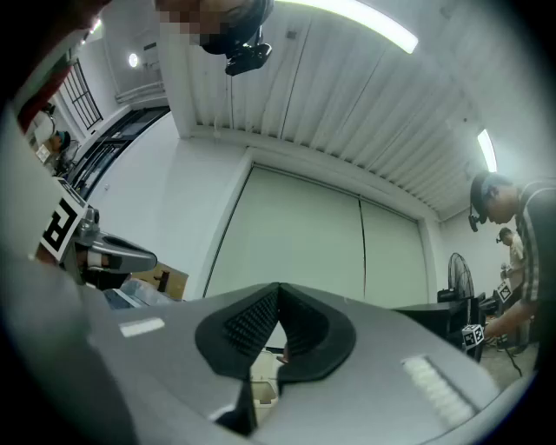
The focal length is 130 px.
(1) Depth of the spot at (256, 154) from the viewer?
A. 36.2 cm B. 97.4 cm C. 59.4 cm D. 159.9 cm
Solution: D
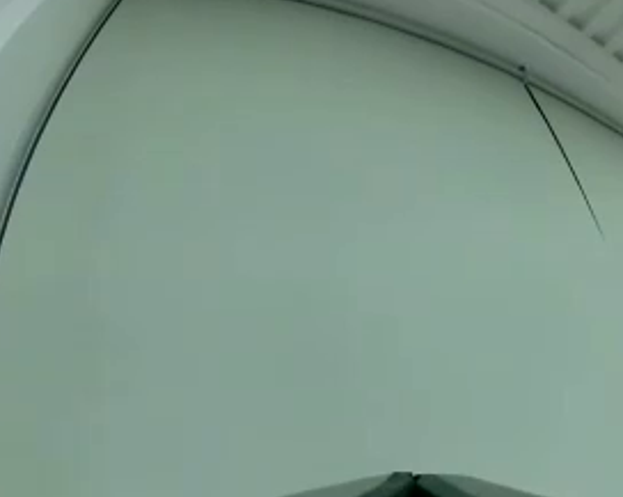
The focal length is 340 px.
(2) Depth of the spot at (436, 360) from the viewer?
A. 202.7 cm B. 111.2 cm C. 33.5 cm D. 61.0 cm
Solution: D
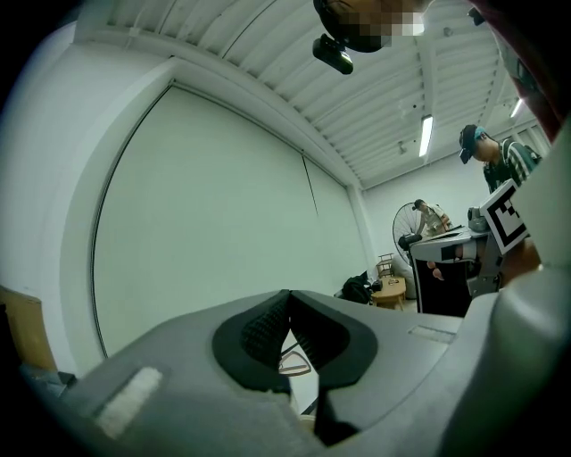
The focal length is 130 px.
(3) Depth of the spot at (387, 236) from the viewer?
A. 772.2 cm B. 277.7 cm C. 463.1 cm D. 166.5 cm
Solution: B
